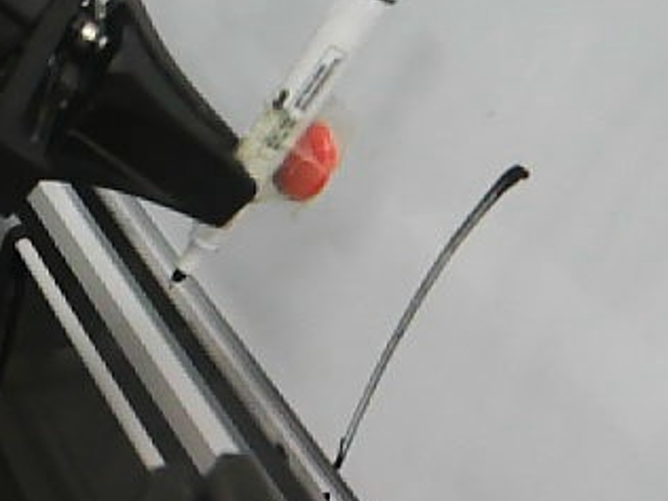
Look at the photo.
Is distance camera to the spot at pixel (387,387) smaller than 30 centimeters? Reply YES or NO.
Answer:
NO
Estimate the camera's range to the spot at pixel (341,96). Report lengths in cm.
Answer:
About 40.0 centimeters
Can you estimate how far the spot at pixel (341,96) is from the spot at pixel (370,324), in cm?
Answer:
About 8.8 centimeters
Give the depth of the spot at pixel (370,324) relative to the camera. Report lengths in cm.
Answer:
About 39.8 centimeters
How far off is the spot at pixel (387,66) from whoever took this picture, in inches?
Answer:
About 15.0 inches
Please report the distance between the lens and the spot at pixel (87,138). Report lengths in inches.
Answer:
About 11.7 inches
